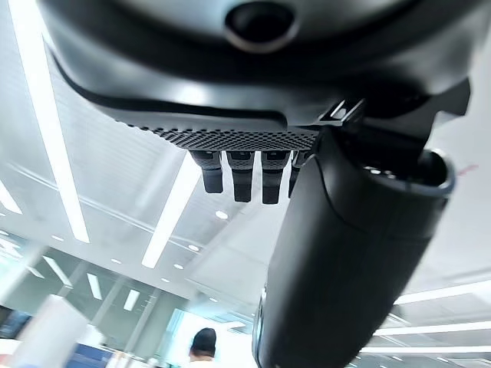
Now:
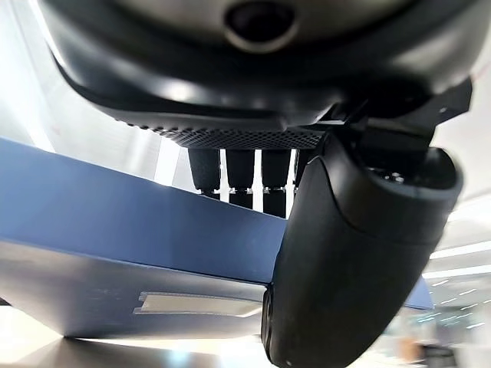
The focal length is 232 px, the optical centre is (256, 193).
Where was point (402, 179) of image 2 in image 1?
on the gripper
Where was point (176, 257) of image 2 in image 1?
out of view
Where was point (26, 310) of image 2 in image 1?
out of view
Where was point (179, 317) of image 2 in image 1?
out of view
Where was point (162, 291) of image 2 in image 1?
out of view
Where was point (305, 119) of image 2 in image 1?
on the gripper
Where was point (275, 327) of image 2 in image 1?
on the gripper
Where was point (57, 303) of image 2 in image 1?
out of view
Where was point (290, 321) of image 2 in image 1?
on the gripper
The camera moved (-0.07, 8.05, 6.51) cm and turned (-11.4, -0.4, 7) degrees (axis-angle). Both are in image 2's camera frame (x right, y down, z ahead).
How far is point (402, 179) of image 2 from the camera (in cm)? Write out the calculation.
Match in image 1: it moves with the camera, so can't triangulate
Depth by eye ≈ 5.4 cm
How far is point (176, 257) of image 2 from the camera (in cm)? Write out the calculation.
Match in image 1: out of view, so can't triangulate
Depth by eye ≈ 8.8 cm
